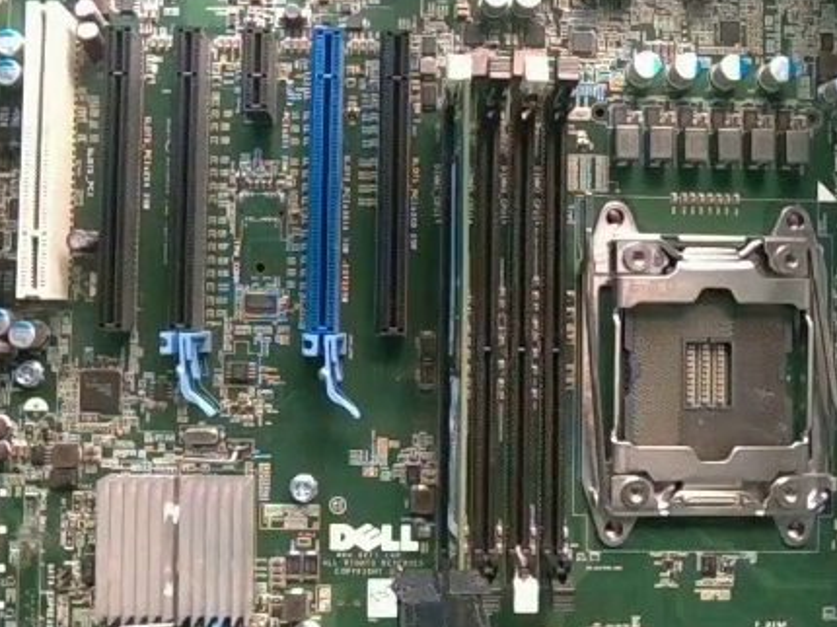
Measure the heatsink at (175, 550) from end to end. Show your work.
Real span ≈ 4.5 cm
Endpoints: (96, 550), (254, 550)
Span in pixels = 254 − 96 = 158 px
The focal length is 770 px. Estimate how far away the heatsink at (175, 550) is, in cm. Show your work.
Distance = focal length × real span ÷ span in pixels = 770 × 4.5 ÷ 158 = 21.9 cm
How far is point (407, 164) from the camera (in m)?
0.24
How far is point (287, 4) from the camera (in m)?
0.24
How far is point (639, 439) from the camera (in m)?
0.23
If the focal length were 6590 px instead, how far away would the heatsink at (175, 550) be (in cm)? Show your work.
Distance = focal length × real span ÷ span in pixels = 6590 × 4.5 ÷ 158 = 187.7 cm
